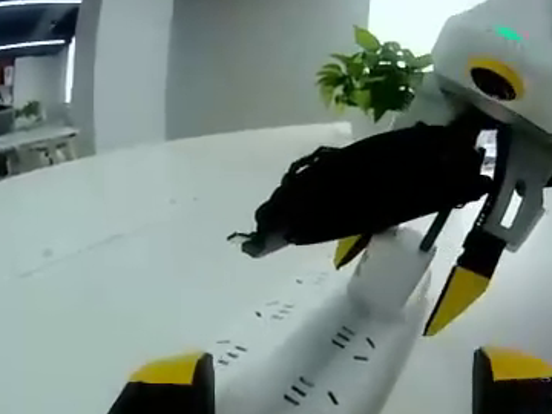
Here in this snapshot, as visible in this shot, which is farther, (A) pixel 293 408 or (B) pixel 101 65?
(B) pixel 101 65

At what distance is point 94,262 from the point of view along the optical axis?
0.948 feet

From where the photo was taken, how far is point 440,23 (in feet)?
6.067

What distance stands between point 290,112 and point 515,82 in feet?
8.788

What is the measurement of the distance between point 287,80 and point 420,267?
268.4 cm

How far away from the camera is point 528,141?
0.135 m

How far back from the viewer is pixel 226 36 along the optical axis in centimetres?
286.7

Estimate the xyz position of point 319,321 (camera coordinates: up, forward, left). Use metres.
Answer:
(-0.064, 0.173, -0.023)

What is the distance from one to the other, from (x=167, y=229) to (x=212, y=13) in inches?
129.35

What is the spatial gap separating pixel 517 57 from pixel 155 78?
9.440ft

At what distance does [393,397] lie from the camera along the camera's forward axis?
15.0 cm

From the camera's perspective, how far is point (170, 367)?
9.4 centimetres

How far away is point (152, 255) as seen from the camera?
311 millimetres

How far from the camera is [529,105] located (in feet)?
0.351

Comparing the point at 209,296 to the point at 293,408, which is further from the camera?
the point at 209,296

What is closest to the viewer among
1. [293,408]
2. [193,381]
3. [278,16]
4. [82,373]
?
[193,381]

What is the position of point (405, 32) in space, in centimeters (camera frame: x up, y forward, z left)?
(131.0, 202.9, -91.1)

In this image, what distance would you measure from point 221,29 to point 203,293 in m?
3.240

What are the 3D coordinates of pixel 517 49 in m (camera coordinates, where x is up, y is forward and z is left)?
(0.064, 0.091, -0.093)

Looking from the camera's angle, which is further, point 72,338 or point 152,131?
point 152,131

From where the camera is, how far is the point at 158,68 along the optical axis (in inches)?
98.74

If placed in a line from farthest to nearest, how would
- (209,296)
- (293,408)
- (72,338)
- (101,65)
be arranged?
(101,65) → (209,296) → (72,338) → (293,408)

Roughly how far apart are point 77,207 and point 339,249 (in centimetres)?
41.9
